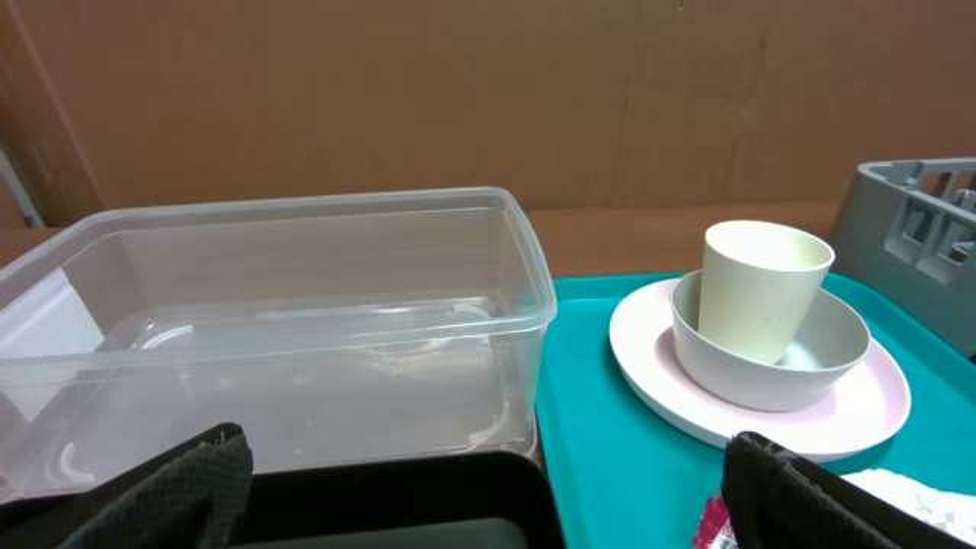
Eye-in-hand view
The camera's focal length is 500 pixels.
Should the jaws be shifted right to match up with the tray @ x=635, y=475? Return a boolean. true
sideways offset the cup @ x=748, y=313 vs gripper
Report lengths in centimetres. right by 16.7
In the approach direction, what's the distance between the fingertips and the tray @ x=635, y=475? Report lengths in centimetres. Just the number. 12.6
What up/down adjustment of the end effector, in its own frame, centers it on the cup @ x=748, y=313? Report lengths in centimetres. down by 8.9
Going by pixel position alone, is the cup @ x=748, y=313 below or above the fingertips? above
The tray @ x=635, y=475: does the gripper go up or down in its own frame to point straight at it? down
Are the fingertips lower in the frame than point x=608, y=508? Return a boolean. false
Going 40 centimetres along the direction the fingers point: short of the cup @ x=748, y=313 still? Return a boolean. false
